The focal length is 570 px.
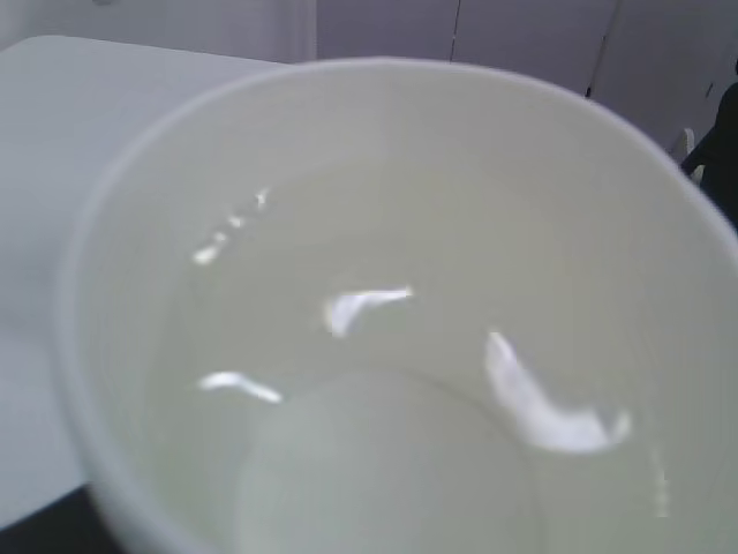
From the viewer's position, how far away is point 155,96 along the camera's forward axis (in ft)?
1.607

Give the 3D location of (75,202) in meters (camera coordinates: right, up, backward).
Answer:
(-0.189, 0.036, -0.368)

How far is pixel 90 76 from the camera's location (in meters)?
0.510

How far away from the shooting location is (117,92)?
489mm

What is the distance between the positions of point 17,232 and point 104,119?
0.146 meters

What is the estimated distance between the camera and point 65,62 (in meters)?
0.529

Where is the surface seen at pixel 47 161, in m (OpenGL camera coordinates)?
(-0.226, 0.068, -0.403)

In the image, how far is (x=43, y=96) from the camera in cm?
47.6

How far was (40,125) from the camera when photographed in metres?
0.440

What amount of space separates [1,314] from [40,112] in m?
0.230

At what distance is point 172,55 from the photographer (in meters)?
0.555

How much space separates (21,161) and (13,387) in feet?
0.678

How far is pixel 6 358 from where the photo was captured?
0.893 feet

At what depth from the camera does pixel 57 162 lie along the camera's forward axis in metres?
0.402

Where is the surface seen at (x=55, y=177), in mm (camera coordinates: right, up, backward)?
(-213, 55, -389)
